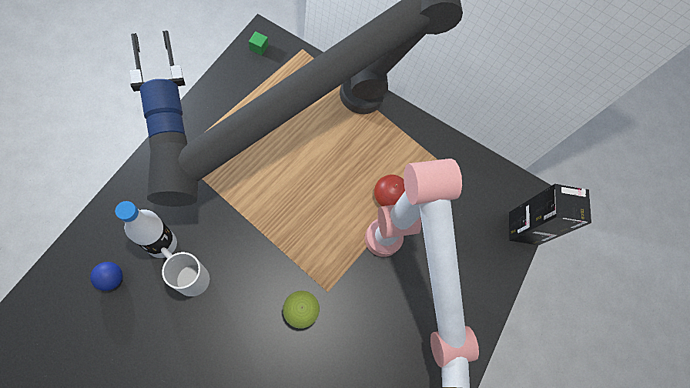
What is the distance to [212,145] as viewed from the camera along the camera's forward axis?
30.15 inches

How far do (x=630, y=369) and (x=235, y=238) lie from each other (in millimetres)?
1639

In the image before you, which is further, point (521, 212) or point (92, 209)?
point (521, 212)

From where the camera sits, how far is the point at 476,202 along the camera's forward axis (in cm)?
105.0

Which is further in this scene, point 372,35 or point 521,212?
point 521,212

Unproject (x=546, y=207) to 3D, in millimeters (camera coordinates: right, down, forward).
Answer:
(403, 27, 892)

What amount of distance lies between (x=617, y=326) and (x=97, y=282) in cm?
183.7

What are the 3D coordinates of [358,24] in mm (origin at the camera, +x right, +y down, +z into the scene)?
(42, -529, 1390)

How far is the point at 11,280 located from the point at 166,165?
1195 millimetres

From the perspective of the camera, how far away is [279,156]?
102.1 cm

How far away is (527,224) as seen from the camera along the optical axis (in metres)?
0.958

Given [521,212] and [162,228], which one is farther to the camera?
[521,212]

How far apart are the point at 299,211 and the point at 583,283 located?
1.385 metres

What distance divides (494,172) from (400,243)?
1.050 feet

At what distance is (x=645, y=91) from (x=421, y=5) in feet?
6.417

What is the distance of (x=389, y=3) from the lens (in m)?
1.256

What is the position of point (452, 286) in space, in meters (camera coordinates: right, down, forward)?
(0.174, 0.151, 0.724)

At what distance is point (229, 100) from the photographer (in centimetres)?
105.4

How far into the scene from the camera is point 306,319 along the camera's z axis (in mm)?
852

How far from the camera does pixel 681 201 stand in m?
2.002

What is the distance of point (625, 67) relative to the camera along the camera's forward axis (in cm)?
103.9

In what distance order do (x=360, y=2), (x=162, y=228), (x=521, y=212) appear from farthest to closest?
(x=360, y=2) > (x=521, y=212) > (x=162, y=228)

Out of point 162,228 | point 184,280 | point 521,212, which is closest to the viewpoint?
point 162,228
